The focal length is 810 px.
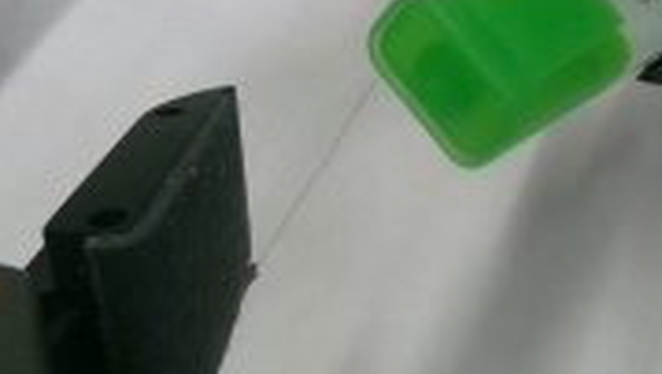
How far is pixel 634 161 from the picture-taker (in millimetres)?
210

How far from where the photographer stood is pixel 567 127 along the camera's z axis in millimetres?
214

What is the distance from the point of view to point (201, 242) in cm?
9.3

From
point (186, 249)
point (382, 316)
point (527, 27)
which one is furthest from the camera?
point (382, 316)

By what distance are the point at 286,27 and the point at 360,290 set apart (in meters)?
0.078

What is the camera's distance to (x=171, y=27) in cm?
21.8

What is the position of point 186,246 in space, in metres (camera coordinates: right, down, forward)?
(-0.015, 0.007, 0.090)

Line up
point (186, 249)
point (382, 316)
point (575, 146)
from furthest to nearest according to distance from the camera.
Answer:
point (575, 146) > point (382, 316) > point (186, 249)

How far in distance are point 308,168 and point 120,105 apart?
4.9cm

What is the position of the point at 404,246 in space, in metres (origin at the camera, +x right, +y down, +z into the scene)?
(0.018, 0.014, 0.192)

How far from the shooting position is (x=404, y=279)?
0.616 ft

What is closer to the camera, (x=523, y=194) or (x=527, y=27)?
(x=527, y=27)

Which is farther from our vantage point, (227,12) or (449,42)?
(227,12)

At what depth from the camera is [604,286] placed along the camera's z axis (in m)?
0.191

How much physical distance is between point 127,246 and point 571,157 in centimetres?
15.6

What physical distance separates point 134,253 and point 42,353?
12 millimetres

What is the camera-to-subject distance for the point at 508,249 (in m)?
0.194

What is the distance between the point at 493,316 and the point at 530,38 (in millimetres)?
88

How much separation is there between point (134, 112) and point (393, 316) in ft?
0.267

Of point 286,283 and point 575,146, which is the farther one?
point 575,146

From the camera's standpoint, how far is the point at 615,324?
18.6cm

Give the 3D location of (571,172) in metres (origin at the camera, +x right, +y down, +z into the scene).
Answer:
(0.064, -0.004, 0.207)

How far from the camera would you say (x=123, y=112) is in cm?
20.4
